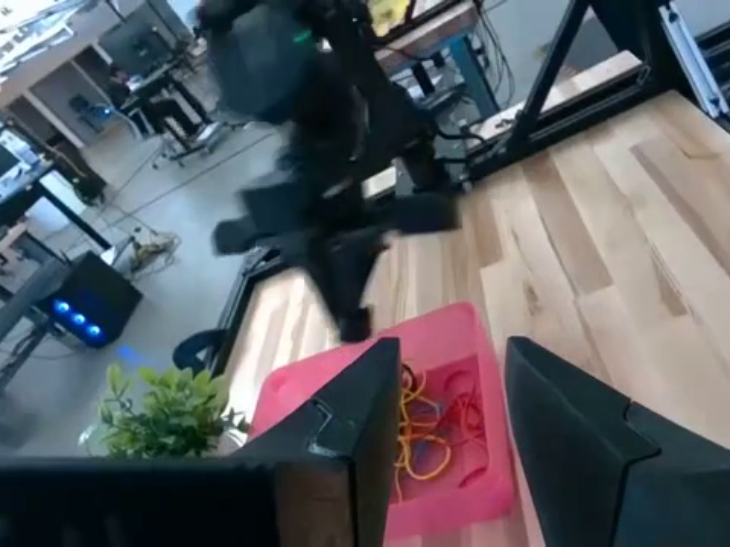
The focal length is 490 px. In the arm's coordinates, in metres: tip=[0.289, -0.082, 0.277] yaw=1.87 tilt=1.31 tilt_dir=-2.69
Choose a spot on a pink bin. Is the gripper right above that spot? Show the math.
Pink bin: pixel (455, 500)
Spot straight below the gripper: below the image
Gap right in the image ≈ -0.110 m
Gap up in the image ≈ 0.108 m
Image right, in the arm's axes = (cos(yaw), sin(yaw)) = (cos(1.87), sin(1.87)) = (-0.295, 0.956)
Image up, in the arm's axes = (-sin(yaw), cos(yaw)) = (-0.956, -0.295)
Move = gap right × image right + gap up × image up = -0.110 × (-0.295, 0.956) + 0.108 × (-0.956, -0.295) = (-0.071, -0.137) m
New position = tip + move = (0.289, -0.082) + (-0.071, -0.137) = (0.218, -0.219) m
Distance to move = √((-0.071)² + (-0.137)²) = 0.154 m
Lined up (within 0.02 m)? 0.154 ≥ 0.02, so no
